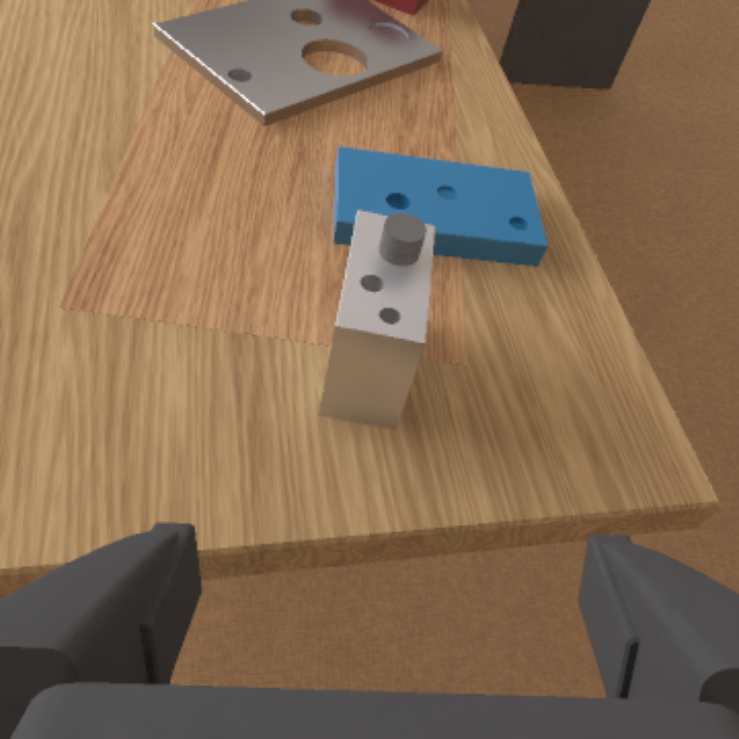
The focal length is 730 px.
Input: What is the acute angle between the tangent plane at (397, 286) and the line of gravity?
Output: ~90 degrees.
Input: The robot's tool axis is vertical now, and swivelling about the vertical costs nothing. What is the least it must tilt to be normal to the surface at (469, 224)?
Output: ~1 degree.
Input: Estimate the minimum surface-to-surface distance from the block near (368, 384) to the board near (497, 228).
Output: ~4.9 centimeters.
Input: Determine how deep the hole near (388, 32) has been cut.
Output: ~0.3 centimeters.
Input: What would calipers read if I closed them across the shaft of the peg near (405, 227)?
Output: ~1.9 centimeters.
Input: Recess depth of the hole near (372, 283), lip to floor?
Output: ~0.9 centimeters.
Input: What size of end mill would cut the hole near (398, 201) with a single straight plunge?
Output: ~1.5 centimeters.
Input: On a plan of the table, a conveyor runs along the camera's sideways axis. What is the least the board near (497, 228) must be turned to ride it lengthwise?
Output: ~1 degree.
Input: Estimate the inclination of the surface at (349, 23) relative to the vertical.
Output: ~90 degrees.
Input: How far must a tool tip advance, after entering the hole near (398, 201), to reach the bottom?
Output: ~0.8 centimeters.
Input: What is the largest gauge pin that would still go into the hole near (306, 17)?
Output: ~2.7 centimeters.
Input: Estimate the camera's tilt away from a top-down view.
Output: ~39 degrees.
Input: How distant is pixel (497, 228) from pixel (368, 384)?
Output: ~16.2 centimeters.
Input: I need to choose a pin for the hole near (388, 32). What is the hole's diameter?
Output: ~3.2 centimeters.
